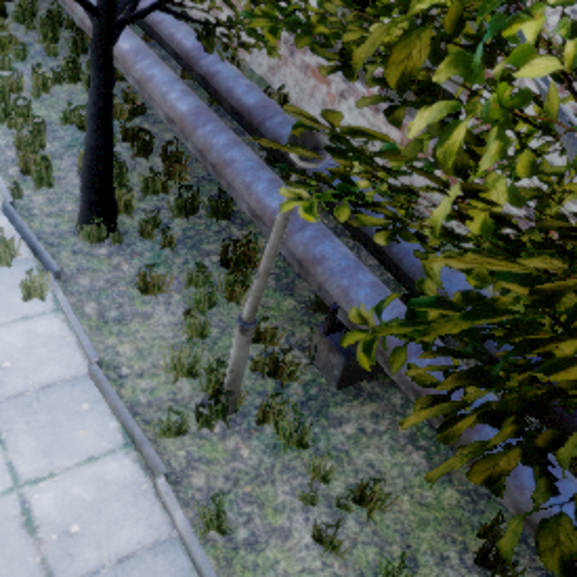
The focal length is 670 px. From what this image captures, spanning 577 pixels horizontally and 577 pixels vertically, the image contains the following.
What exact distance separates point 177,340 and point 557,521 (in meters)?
5.48

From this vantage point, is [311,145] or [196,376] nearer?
[311,145]

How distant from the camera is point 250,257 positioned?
8.36 m

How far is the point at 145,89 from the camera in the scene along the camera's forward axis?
968cm

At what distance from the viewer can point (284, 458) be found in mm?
6543

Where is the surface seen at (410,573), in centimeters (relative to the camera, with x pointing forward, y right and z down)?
(548, 101, 233)

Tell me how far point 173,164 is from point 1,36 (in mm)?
4754

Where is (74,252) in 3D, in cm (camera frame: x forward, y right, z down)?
(836, -257, -44)

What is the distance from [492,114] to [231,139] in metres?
6.94

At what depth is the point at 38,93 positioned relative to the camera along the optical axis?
36.4ft

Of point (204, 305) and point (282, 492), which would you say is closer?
point (282, 492)

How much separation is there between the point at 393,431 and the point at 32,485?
3450 mm

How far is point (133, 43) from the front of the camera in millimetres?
10288

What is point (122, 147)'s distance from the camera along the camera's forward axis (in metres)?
10.4

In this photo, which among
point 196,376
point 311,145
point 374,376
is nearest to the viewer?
point 311,145

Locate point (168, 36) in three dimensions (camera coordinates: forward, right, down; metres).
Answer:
(11.10, -1.93, -4.15)

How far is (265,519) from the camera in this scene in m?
6.03

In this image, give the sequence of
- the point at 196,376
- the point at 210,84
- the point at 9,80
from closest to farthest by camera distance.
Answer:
the point at 196,376 < the point at 210,84 < the point at 9,80

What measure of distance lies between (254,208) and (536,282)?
20.9 feet

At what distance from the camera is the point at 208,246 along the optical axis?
8.88 metres

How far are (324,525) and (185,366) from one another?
7.04 ft

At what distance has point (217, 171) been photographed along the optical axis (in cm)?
838

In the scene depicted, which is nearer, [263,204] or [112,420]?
[112,420]
